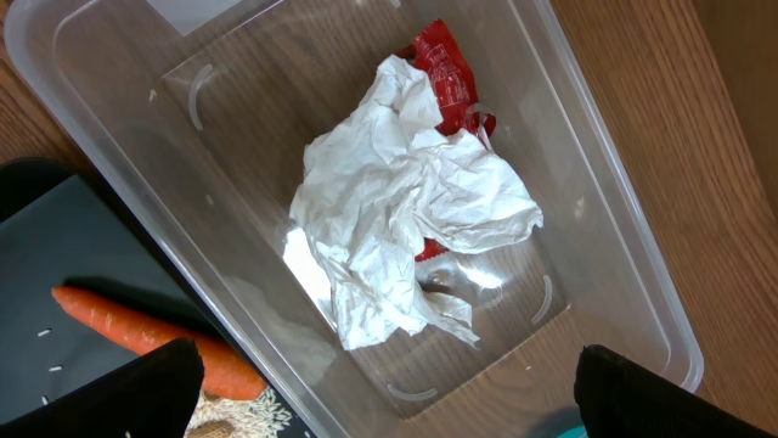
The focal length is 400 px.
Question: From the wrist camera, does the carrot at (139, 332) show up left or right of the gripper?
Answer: Pretty sure it's left.

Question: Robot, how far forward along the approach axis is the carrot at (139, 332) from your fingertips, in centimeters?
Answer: About 10.5 centimeters, forward only.

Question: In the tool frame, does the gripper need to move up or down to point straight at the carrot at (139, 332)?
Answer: Move the gripper down.

